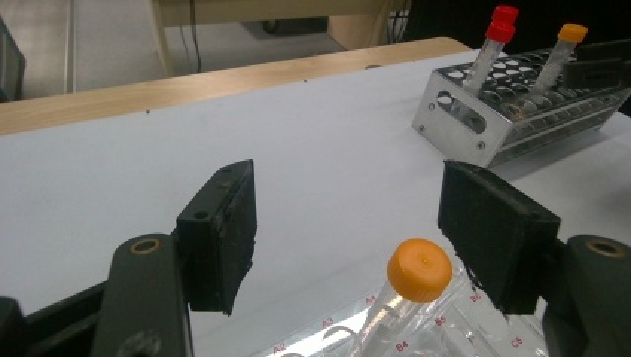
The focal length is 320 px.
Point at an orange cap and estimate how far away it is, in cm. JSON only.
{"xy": [418, 264], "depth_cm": 11.4}
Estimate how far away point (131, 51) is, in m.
1.91
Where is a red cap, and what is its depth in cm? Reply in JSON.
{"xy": [500, 31], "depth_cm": 27.4}
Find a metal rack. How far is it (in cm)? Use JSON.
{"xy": [515, 121], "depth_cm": 28.3}
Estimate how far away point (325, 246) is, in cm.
25.8
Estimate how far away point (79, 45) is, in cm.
188.7
